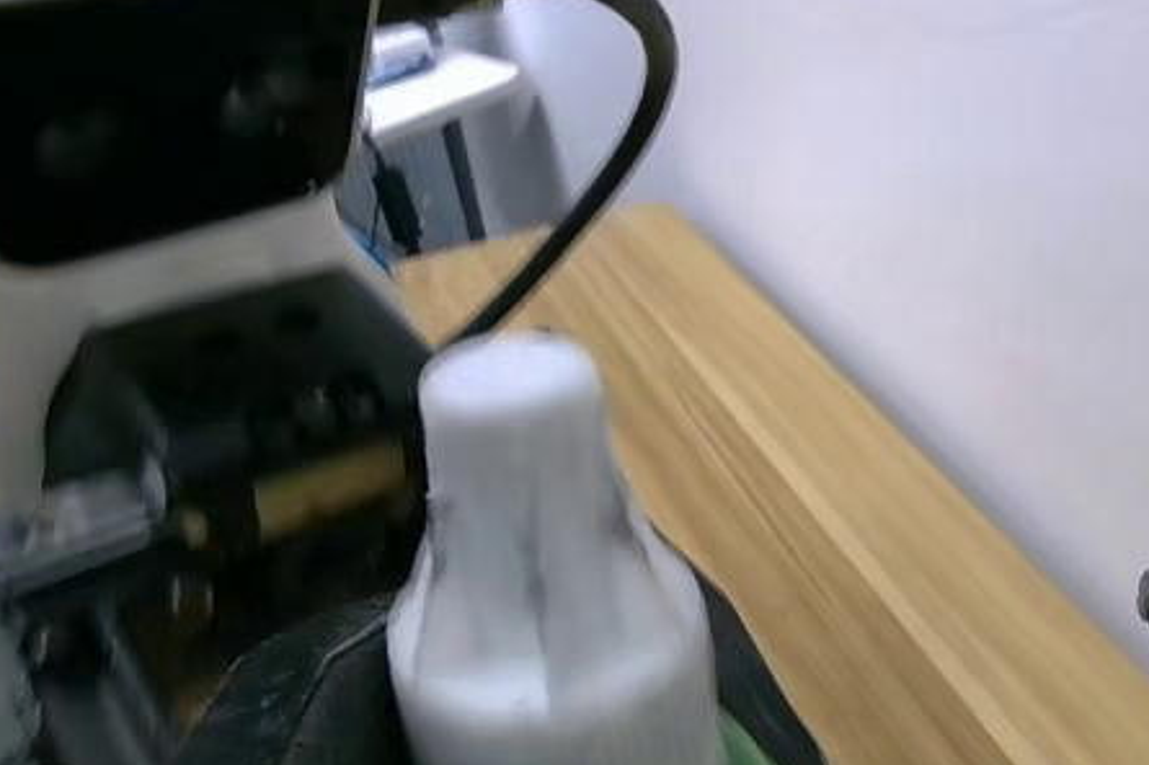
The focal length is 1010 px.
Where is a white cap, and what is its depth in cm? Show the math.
Pixel: (551, 662)
Endpoints: (388, 641), (699, 589)
Span in the image = √((699 - 388)² + (641 - 589)²) = 315 px
True span ≈ 2.7 cm
Depth = focal length × true span / span in the image = 1010 × 2.7 / 315 = 8.7 cm
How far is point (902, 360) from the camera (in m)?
0.534
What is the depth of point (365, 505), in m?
0.136
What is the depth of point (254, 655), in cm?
8.0
